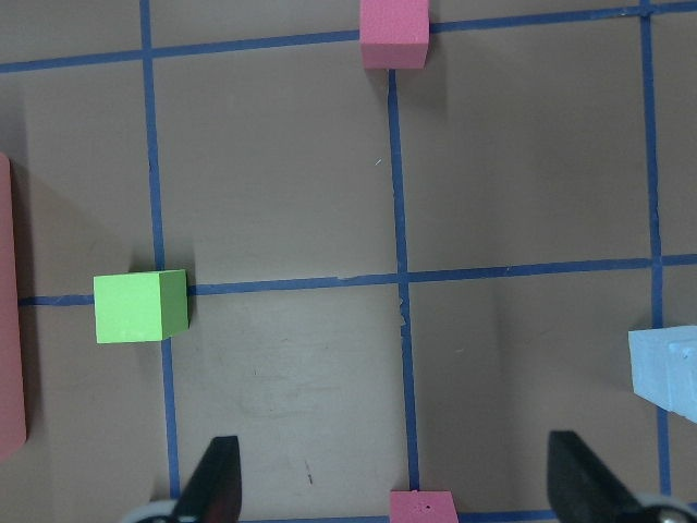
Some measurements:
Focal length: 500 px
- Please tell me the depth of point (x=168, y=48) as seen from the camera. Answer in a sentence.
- The z-distance from the camera to point (x=168, y=48) is 0.498 metres.
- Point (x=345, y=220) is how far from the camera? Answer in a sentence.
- The camera sees point (x=345, y=220) at a depth of 0.492 metres.
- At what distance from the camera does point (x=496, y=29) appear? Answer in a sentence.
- Looking through the camera, point (x=496, y=29) is about 0.480 metres away.
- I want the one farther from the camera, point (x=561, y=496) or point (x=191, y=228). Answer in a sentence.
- For point (x=561, y=496) versus point (x=191, y=228), the deeper object is point (x=191, y=228).
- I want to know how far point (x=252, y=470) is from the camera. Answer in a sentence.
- In camera coordinates, point (x=252, y=470) has a depth of 0.501 metres.
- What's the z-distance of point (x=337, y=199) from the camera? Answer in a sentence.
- In camera coordinates, point (x=337, y=199) has a depth of 0.492 metres.
